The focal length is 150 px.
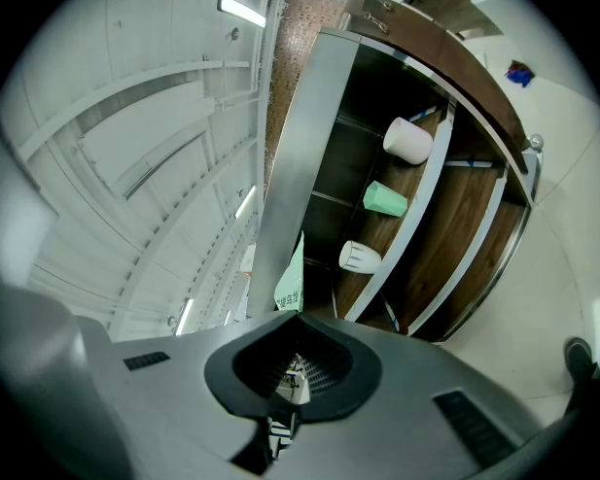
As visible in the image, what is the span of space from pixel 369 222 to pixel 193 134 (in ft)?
7.149

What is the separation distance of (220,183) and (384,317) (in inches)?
122.99

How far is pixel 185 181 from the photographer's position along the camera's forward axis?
1758mm

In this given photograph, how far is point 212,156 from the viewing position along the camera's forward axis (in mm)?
2103

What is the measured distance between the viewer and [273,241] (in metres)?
0.289

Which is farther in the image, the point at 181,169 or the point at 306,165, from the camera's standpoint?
the point at 181,169

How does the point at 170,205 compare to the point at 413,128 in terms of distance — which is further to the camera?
the point at 170,205

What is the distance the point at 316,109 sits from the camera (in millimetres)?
187

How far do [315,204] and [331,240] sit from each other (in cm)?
20.5

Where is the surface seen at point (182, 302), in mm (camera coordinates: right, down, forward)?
(-2261, 1203, 2263)

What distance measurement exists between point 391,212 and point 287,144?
273 mm

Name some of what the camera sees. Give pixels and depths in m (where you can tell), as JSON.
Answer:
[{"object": "white cup", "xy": [358, 256]}, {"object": "green cup", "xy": [385, 198]}, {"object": "mug", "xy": [408, 140], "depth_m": 0.231}]

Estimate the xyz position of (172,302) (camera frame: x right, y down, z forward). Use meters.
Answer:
(-2.246, 1.104, 2.001)

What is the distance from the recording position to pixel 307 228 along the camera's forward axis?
2.478 ft

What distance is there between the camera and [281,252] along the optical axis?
296 mm

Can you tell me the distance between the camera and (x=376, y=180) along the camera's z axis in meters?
0.560

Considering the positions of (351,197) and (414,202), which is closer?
(414,202)

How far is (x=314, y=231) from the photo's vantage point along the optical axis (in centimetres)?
75.5
